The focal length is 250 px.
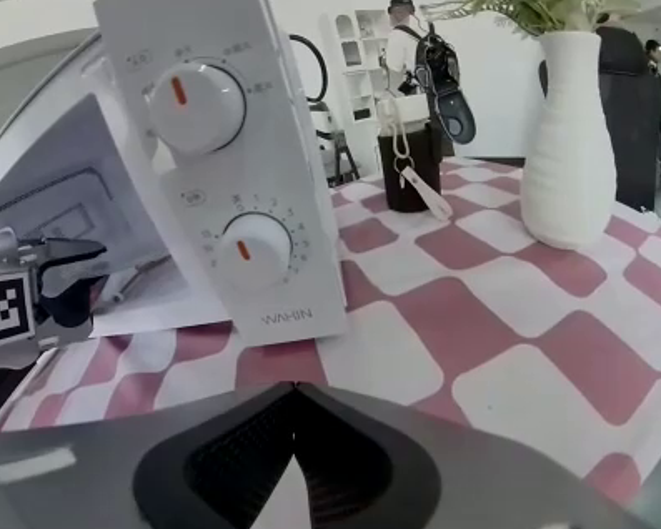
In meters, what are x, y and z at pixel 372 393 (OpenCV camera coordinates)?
(0.028, 0.082, 0.151)

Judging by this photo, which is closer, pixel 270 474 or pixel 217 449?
pixel 217 449

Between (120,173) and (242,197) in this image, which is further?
(120,173)

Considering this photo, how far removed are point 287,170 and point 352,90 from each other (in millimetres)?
2647

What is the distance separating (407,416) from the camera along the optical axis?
8.0 centimetres

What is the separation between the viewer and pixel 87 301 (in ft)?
0.564

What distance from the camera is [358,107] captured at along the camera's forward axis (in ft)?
7.446

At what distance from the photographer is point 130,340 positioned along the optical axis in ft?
0.768

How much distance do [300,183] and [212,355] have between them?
0.558ft

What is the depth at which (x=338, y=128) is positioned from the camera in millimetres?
2476

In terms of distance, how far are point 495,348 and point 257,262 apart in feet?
0.539

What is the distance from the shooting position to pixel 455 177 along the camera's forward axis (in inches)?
16.94

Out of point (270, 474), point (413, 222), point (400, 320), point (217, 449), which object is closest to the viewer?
point (217, 449)

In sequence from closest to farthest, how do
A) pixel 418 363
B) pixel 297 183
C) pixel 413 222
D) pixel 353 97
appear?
pixel 297 183 < pixel 418 363 < pixel 413 222 < pixel 353 97

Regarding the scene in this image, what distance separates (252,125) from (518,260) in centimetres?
25.1

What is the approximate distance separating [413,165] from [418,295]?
178 mm

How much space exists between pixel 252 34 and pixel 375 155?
8.595 feet

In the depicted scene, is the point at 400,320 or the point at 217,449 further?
the point at 400,320

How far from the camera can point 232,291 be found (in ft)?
0.506

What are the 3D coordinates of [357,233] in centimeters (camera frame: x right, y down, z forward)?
(3.5, -4.0, 32.8)

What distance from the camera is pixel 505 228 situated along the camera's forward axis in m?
0.265

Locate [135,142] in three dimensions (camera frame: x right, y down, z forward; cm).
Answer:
(-12.0, -7.8, 12.3)

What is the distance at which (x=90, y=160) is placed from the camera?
29.6 centimetres
